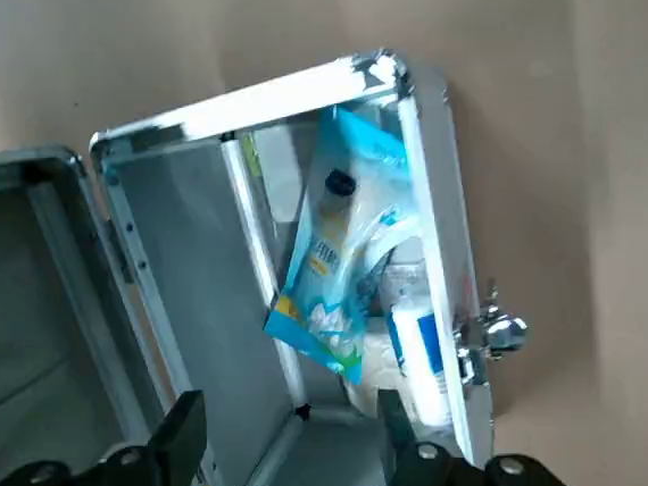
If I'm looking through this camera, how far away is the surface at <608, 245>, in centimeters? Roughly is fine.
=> 25 cm
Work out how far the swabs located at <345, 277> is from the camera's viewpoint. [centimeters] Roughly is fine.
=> 29 cm
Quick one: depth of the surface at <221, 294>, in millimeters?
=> 291 mm
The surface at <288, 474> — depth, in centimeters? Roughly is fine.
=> 30 cm
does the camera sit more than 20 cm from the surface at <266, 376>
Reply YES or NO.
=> YES
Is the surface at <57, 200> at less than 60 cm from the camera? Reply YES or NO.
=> YES
